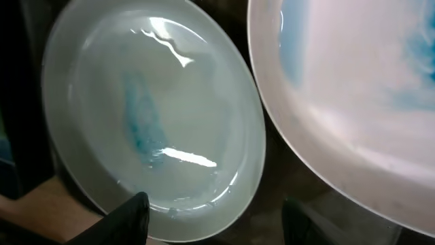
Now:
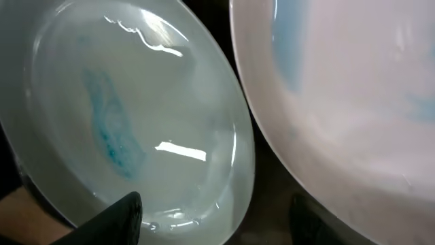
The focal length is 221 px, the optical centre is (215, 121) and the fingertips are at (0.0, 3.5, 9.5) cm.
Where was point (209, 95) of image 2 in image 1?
[227, 94]
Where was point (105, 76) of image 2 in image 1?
[139, 78]
